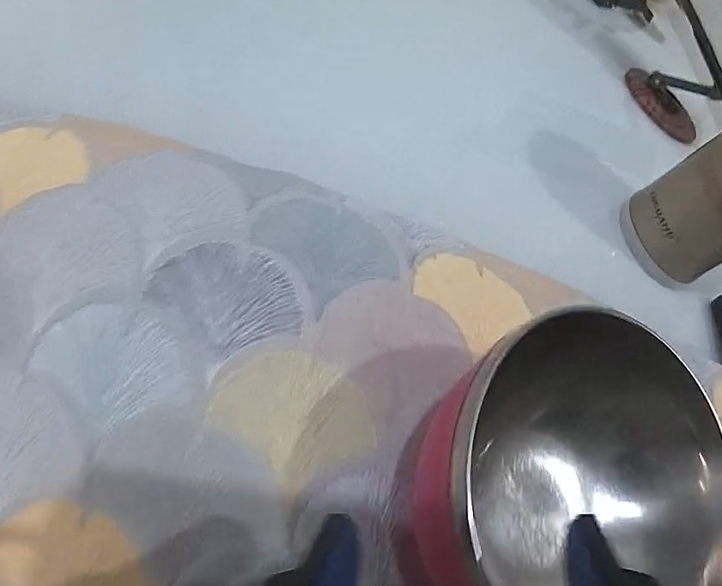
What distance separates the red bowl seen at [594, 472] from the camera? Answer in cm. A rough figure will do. 17 centimetres
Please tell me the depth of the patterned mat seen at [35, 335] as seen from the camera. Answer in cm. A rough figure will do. 15 centimetres
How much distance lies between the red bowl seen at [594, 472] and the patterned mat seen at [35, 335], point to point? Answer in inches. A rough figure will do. 8 inches
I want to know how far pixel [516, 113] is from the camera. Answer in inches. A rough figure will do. 12 inches
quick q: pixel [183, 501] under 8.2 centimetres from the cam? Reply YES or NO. NO
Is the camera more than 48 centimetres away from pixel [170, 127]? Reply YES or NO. NO
